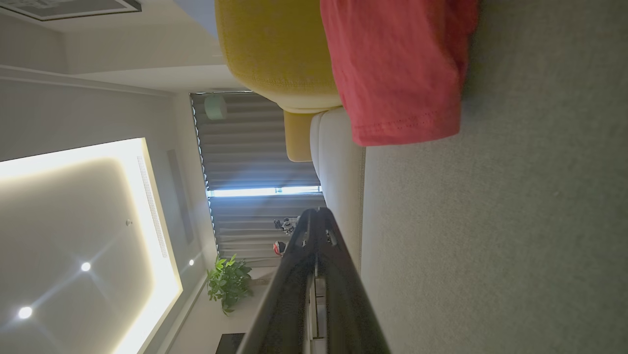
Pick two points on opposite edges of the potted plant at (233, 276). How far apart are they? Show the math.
Real span ≈ 66.2 cm
Endpoints: (210, 296), (246, 265)
Apparent span = √((246 − 210)² + (296 − 265)²) = 48 px
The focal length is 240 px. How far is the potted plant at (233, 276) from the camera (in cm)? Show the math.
Depth = focal length × real span ÷ apparent span = 240 × 66.2 ÷ 48 = 331.0 cm
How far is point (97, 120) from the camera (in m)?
2.264
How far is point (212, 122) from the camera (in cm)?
376.6
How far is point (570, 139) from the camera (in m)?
0.105
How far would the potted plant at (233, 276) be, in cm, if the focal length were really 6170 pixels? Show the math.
Depth = focal length × real span ÷ apparent span = 6170 × 66.2 ÷ 48 = 8509.5 cm
